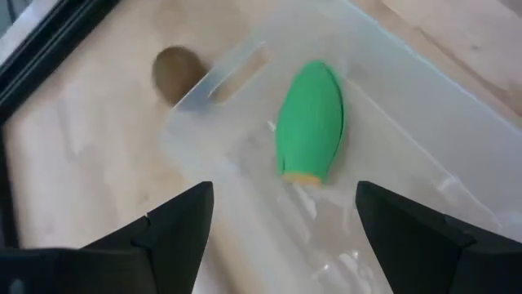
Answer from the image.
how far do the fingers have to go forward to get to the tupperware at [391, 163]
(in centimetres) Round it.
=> Approximately 8 centimetres.
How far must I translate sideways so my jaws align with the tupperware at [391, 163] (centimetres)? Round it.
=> 8 centimetres to the right.
